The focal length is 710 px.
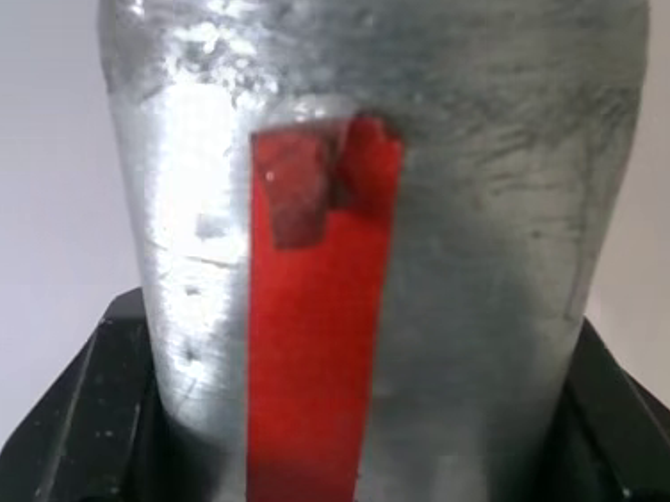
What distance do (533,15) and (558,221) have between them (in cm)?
1.6

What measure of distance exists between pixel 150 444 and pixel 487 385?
0.032 m

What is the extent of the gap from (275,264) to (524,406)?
0.028 metres

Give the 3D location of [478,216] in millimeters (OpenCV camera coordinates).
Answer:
(11, -3, 56)

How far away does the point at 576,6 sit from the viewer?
57 millimetres

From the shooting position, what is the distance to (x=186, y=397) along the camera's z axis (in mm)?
64

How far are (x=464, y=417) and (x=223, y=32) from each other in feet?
0.125

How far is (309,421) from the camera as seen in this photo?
6.0 cm

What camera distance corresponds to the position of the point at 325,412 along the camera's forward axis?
6.0 centimetres

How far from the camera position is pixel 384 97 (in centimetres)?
5.4

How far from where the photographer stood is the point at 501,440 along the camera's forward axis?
66 mm

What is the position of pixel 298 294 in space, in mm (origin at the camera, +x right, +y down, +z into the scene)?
(-3, 3, 56)

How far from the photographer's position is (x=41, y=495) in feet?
0.190

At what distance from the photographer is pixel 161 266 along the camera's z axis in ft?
0.196

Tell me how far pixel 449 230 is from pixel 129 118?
0.028 m

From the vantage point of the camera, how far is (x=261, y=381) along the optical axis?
5.9 cm

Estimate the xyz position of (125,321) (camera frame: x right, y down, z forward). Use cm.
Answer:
(-2.3, 0.8, 7.5)

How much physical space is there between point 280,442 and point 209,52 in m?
0.034
